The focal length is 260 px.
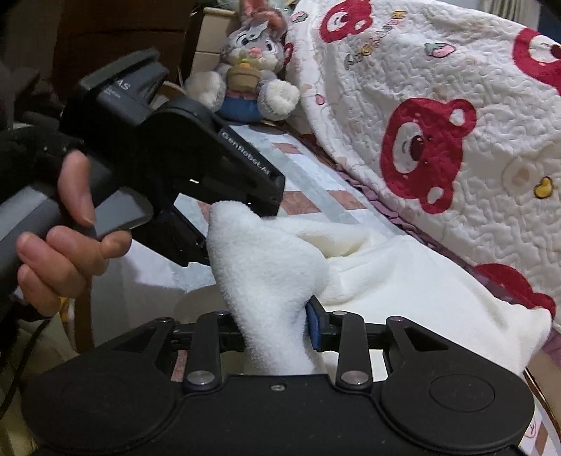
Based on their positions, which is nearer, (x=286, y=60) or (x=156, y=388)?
(x=156, y=388)

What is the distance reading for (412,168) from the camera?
477 millimetres

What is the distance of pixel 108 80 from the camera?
0.102m

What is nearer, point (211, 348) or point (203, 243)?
point (211, 348)

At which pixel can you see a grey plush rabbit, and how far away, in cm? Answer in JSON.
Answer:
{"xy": [252, 63], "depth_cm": 62.3}

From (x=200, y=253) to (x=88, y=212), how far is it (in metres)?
0.107

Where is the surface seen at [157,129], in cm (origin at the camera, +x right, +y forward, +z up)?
(-6.2, 11.5, 5.8)

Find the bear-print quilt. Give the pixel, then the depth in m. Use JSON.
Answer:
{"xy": [438, 123], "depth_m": 0.401}

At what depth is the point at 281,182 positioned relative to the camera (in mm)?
141

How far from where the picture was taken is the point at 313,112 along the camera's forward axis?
67.0 cm

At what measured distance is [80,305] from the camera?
0.199m

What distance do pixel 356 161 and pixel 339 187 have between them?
0.108 metres

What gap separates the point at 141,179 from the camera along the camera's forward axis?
13.7 centimetres

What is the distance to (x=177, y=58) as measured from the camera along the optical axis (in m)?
0.497

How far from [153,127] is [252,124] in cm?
71.9

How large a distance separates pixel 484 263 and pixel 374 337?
1.425ft

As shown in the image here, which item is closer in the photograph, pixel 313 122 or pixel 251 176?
pixel 251 176

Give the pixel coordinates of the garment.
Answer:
(421, 291)

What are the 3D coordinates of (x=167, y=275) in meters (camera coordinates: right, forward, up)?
(-0.120, 0.265, -0.037)

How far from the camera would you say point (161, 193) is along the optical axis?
146 millimetres
